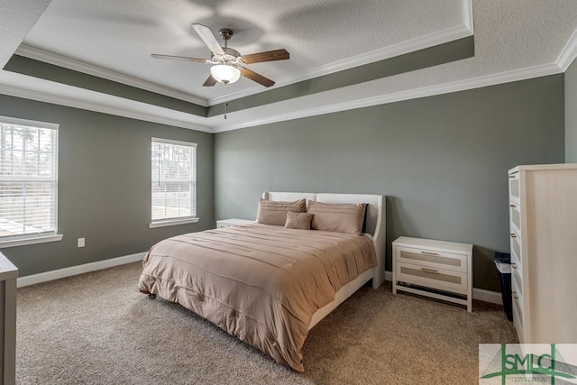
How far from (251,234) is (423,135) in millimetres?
2457

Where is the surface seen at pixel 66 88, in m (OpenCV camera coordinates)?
(-2.69, -1.25, 3.23)

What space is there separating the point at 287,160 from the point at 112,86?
267 cm

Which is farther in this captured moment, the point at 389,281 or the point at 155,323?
the point at 389,281

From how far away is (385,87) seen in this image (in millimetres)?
3199

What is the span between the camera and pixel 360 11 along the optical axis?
86.5 inches

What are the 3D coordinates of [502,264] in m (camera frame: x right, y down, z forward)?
(2.05, 0.69, 2.56)

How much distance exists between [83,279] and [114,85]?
8.55ft

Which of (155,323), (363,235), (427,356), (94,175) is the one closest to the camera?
(427,356)

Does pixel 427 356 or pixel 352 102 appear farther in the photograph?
pixel 352 102

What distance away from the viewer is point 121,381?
1748 mm

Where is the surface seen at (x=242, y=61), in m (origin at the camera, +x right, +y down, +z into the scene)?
(-0.41, -1.17, 2.38)

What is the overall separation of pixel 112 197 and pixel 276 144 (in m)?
2.75

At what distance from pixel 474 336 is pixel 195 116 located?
4696 mm

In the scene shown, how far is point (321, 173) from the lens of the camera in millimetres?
4219

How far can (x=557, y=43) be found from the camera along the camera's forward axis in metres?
2.22

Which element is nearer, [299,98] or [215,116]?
[299,98]

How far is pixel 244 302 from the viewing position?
2010 millimetres

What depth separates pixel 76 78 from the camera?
124 inches

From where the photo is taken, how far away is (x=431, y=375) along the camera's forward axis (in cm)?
180

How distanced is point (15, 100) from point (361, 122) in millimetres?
4417

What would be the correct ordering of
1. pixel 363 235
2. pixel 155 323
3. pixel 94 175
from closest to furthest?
1. pixel 155 323
2. pixel 363 235
3. pixel 94 175

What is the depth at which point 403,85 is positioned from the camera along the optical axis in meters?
3.13
